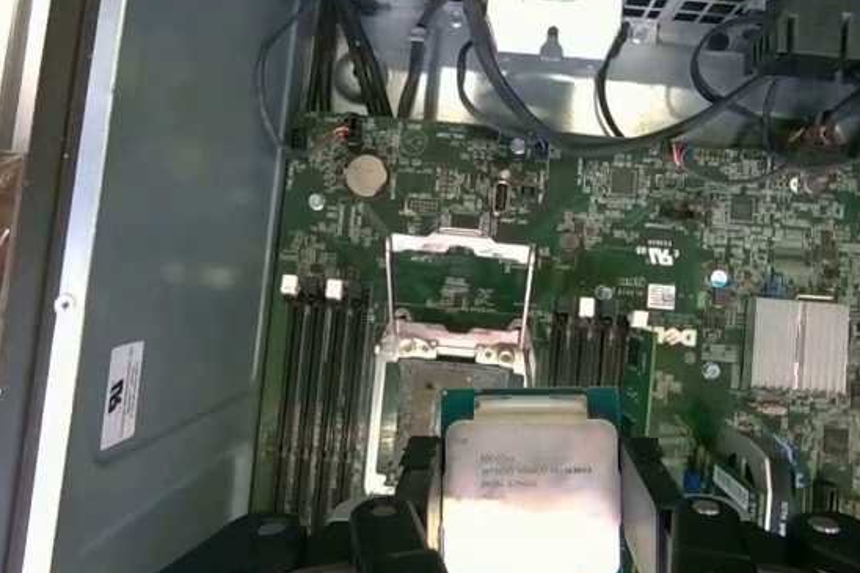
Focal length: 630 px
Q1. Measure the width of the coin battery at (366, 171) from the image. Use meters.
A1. 0.023 m.

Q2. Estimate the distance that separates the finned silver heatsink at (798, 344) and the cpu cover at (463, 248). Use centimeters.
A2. 16.1 cm.

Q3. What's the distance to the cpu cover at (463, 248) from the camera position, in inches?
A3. 11.7 in.

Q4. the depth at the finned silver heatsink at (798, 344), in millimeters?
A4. 284 mm.

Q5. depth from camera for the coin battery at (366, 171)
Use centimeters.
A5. 29.6 cm.

